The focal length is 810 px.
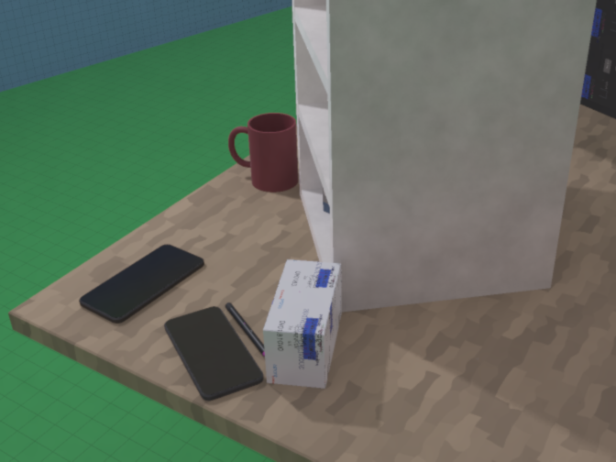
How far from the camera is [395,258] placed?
92.8 centimetres

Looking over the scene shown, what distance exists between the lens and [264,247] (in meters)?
1.081

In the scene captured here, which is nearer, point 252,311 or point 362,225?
point 362,225

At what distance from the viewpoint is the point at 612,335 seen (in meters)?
0.906

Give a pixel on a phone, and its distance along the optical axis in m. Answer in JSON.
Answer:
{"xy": [213, 353], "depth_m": 0.888}

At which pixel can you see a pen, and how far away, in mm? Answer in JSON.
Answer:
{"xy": [246, 328], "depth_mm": 923}

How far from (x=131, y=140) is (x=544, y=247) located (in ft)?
6.960

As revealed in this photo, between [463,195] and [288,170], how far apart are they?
0.363 metres

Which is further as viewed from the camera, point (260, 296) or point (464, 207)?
point (260, 296)

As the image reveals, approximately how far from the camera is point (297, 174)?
122.1cm

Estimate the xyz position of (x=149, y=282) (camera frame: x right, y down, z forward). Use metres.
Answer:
(-0.196, 0.064, 1.005)

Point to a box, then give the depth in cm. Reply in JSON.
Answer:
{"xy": [303, 324], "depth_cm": 82.5}

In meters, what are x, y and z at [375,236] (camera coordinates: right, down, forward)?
(0.075, 0.007, 0.908)

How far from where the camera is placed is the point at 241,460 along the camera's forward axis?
1.592m

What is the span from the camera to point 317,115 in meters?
1.073

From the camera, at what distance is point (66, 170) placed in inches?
105.07

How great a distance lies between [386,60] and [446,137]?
0.113 metres

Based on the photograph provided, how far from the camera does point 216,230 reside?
1.120 metres

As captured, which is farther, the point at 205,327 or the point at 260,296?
the point at 260,296

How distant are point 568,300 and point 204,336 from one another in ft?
1.412
